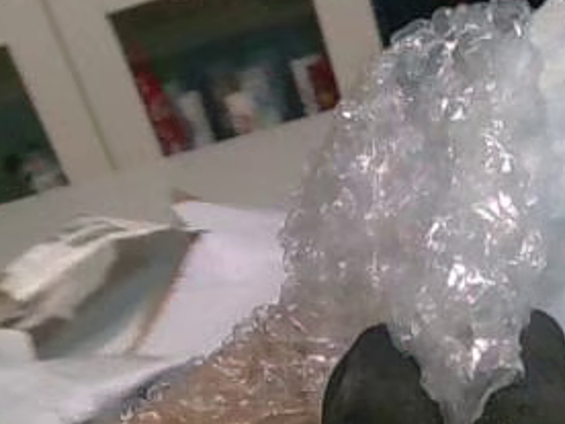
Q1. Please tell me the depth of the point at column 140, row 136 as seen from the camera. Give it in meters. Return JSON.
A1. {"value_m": 1.064}

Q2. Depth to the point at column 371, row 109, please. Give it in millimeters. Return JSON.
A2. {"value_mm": 113}

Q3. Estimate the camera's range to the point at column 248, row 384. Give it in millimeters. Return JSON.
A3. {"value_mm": 116}

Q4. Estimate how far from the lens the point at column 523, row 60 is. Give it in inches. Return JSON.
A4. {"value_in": 4.3}

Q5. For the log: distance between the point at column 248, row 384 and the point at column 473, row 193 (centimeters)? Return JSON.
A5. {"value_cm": 4.2}

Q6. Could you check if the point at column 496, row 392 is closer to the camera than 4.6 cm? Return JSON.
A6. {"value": false}

